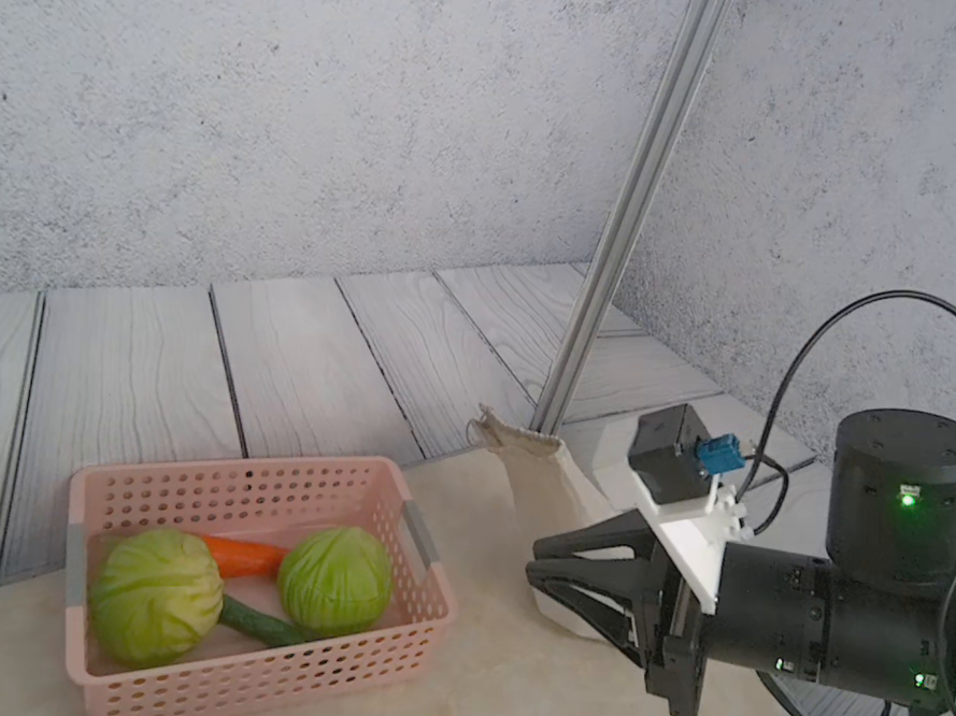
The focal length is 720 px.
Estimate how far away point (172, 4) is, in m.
0.505
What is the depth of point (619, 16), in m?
0.785
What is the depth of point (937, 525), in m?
0.290
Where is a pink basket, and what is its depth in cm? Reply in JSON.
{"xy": [268, 501], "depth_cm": 70.6}
